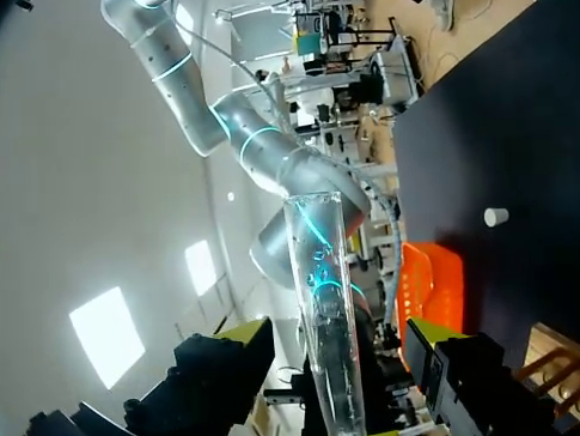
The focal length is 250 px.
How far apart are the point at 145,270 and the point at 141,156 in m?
1.113

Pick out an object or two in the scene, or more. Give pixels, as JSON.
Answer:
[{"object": "tube", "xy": [330, 322]}]

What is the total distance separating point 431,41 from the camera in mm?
1280

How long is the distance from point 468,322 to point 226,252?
377.7 cm

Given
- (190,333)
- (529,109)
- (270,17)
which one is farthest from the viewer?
(270,17)

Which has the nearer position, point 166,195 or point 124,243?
point 124,243

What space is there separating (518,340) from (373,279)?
12.945 feet

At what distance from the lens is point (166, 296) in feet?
7.562

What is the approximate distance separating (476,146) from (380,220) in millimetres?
2688

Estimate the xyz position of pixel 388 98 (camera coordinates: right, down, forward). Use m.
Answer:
(0.746, -0.968, 1.767)

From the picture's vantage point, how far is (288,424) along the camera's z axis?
4.085m

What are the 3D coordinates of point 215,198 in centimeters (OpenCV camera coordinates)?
(-114.8, -30.2, 379.6)

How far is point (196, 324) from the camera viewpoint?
268.9 cm

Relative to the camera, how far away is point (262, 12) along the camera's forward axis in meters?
4.630

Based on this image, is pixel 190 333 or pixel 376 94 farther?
pixel 190 333

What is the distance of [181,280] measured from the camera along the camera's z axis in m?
2.641

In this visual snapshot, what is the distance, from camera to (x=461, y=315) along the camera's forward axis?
0.342 m

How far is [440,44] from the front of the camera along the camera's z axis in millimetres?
1186
